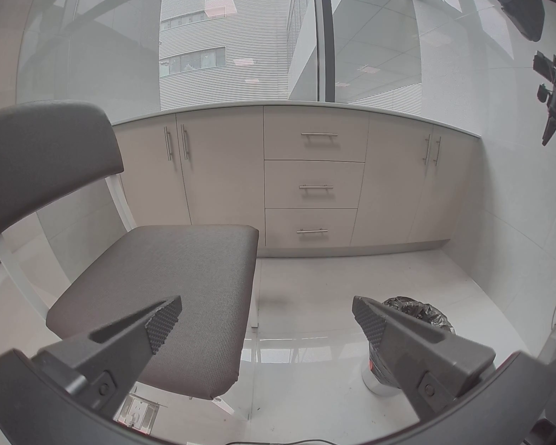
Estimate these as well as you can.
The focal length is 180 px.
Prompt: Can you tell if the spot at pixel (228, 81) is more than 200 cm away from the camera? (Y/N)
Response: N

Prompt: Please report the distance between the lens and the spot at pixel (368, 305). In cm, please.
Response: approximately 8.4 cm

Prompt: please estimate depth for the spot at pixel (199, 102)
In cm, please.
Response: approximately 104.6 cm

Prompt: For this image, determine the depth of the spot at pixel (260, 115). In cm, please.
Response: approximately 65.1 cm

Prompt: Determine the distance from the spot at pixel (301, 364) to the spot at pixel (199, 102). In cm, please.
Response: approximately 153.4 cm

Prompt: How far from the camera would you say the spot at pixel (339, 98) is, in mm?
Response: approximately 1038 mm

